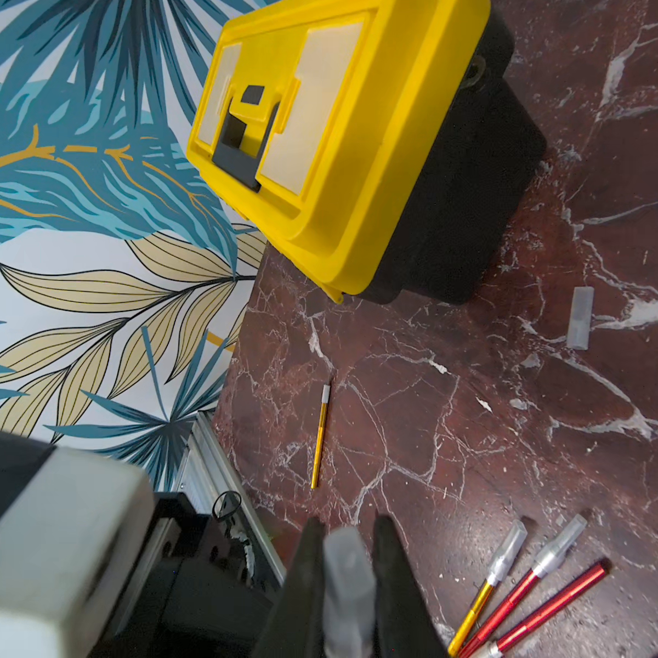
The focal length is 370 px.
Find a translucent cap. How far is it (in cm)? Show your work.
Position in the image: (508, 549)
Endpoints: (490, 584), (521, 521)
Size in pixels = sqrt((521 - 490)^2 + (584 - 521)^2) = 70 px
Actual size: about 5.1 cm
Distance = focal length * actual size / size in pixels = 370 * 5.1 / 70 = 27.0 cm
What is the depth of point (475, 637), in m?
0.274
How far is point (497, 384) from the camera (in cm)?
29.7
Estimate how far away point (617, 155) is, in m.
0.258
